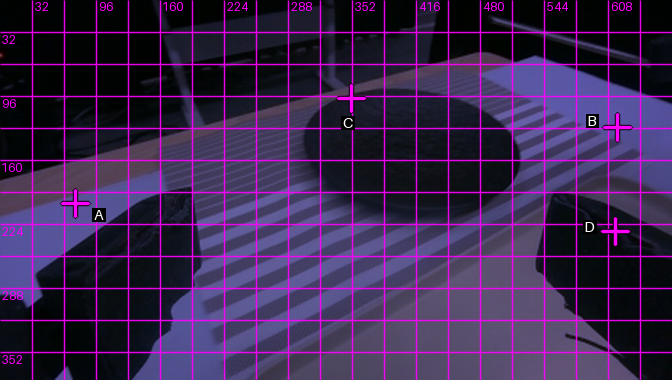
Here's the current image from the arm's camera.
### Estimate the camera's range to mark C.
Estimated at 40.5 cm.

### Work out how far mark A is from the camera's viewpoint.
30.7 cm.

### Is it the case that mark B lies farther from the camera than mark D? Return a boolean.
True

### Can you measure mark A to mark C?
Just about 29.6 cm.

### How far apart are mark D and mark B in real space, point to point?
Straight line: 43.4 cm.

